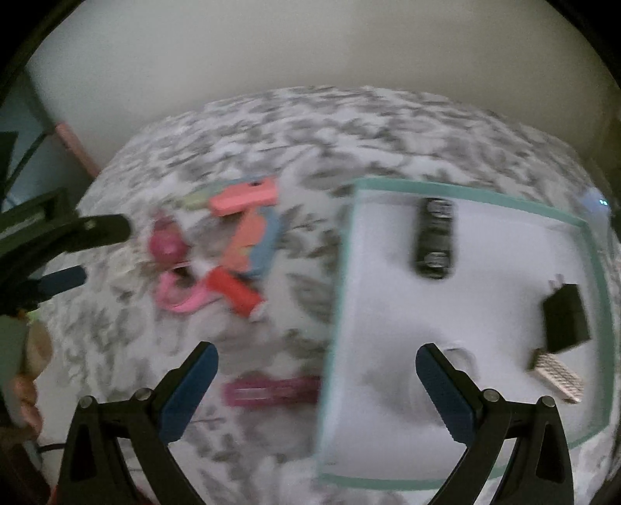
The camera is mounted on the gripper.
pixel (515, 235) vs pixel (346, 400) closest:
pixel (346, 400)
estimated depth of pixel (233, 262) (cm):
19.3
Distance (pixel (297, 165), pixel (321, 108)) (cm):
16.0
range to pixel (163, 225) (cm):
21.7
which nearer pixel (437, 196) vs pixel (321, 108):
pixel (437, 196)
